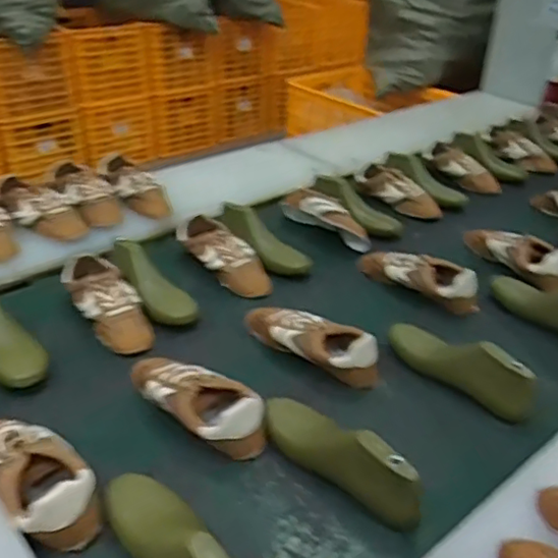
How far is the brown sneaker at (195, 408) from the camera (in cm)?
87.5
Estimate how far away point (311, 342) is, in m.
0.96
